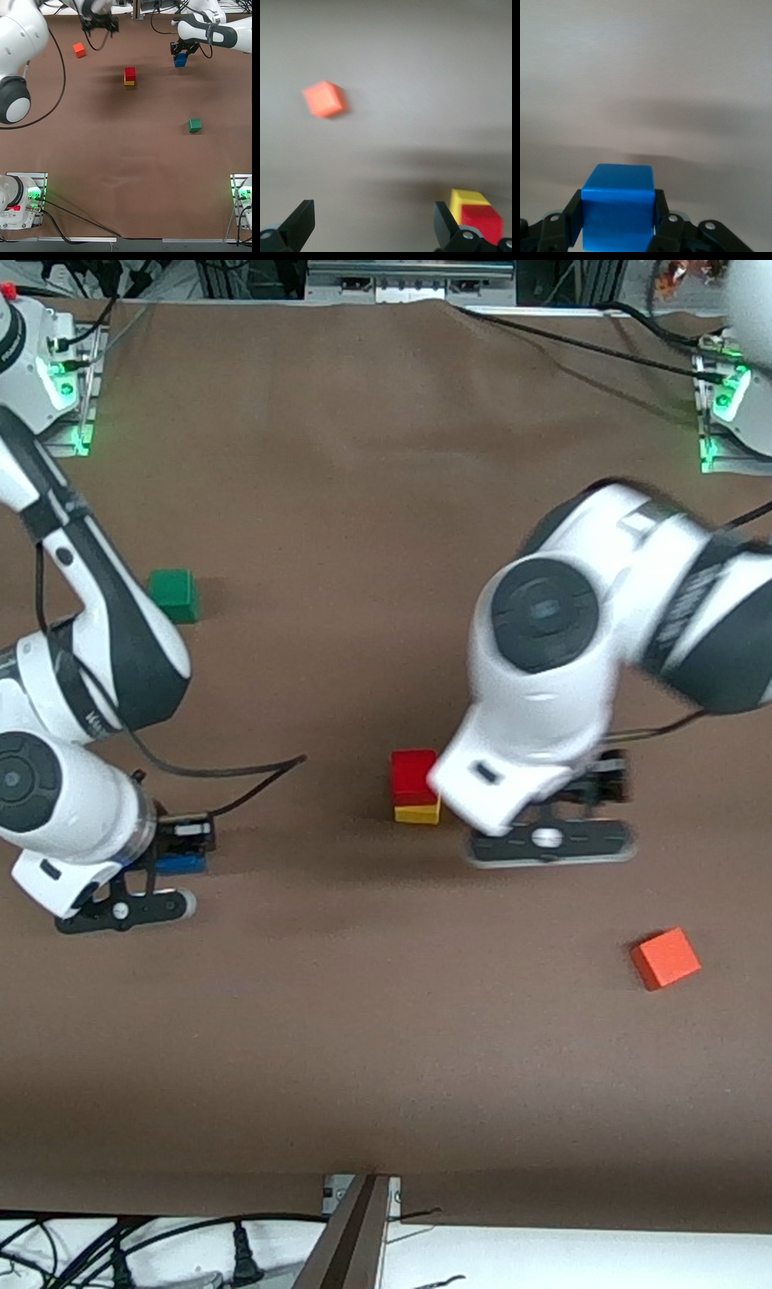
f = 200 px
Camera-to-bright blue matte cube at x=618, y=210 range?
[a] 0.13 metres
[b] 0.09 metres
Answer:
a
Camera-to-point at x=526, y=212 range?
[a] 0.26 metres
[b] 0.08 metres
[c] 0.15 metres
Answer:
a
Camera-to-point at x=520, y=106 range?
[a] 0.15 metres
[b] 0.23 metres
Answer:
b
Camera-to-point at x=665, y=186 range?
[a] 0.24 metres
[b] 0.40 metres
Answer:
a
